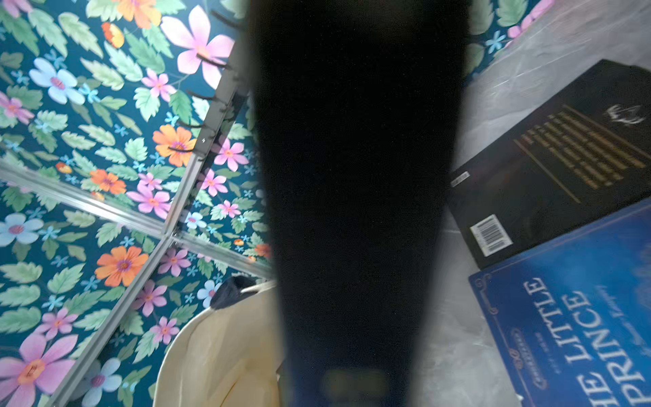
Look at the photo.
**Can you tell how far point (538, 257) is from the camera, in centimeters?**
Depth: 20.3 centimeters.

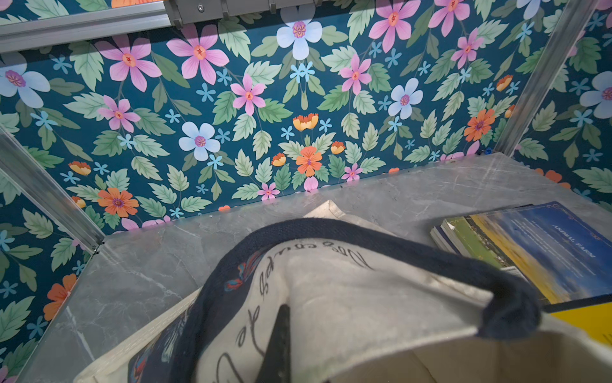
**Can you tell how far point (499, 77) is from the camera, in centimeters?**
Depth: 50.5 centimeters.

